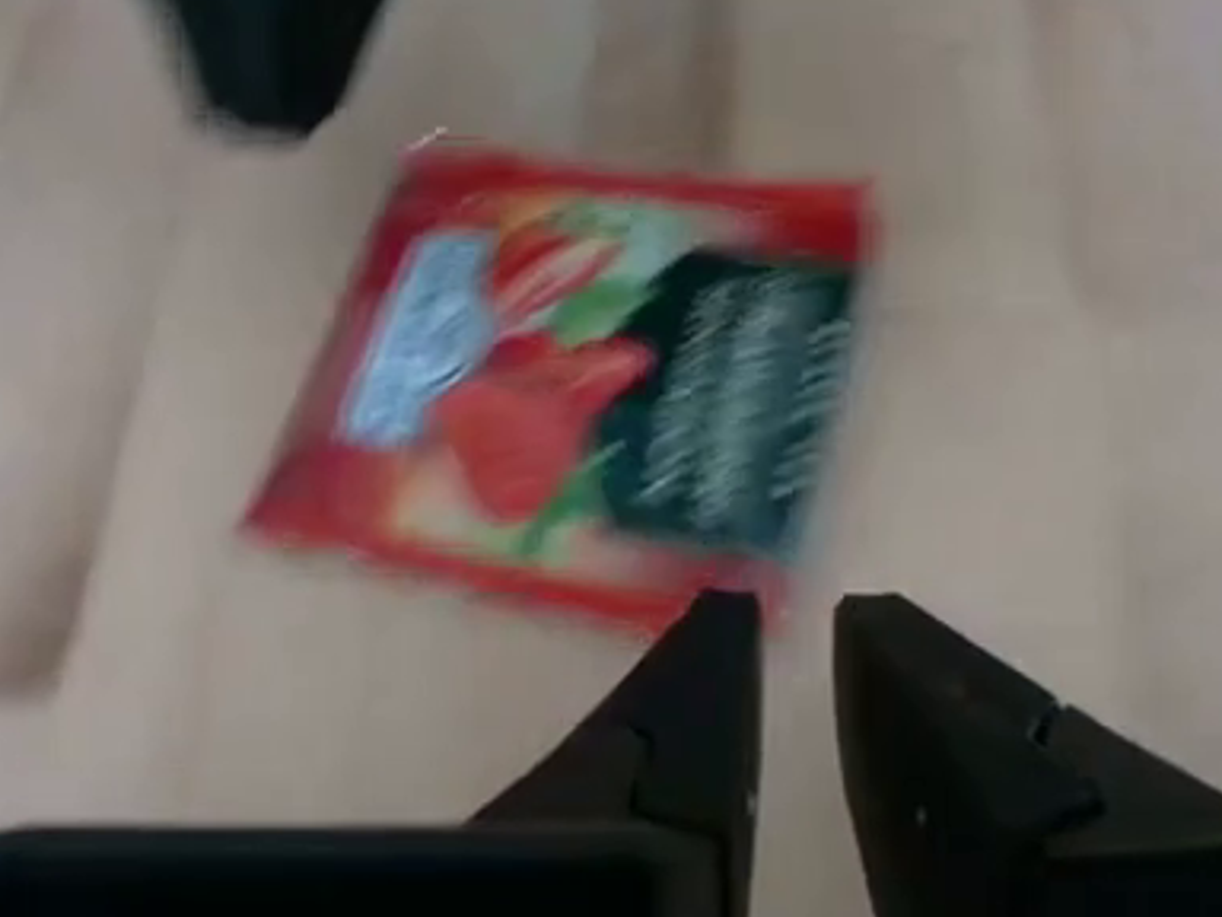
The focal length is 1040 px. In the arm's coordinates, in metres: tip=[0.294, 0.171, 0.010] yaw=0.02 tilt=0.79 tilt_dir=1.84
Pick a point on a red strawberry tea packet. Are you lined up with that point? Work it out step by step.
Red strawberry tea packet: pixel (558, 428)
Spot straight below the gripper: (821, 649)
Offset right in the picture ≈ -0.034 m
Offset up in the picture ≈ 0.032 m
Picture right, in the arm's axes = (cos(yaw), sin(yaw)) = (cos(0.02), sin(0.02)) = (1.000, 0.020)
Picture up, in the arm's axes = (-sin(yaw), cos(yaw)) = (-0.020, 1.000)
Move = offset right * picture right + offset up * picture up = -0.034 * (1.000, 0.020) + 0.032 * (-0.020, 1.000) = (-0.035, 0.031) m
Goal = tip + move = (0.294, 0.171) + (-0.035, 0.031) = (0.259, 0.202) m
Distance to move = sqrt((-0.035)^2 + 0.031^2) = 0.047 m
Lined up (within 0.02 m)? 0.047 >= 0.02, so no
